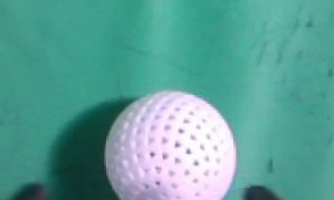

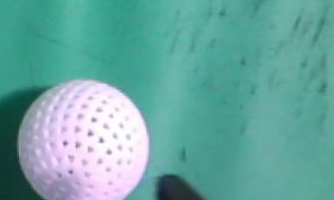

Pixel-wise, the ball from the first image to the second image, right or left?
left

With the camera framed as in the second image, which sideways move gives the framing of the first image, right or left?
left

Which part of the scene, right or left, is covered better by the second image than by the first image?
right

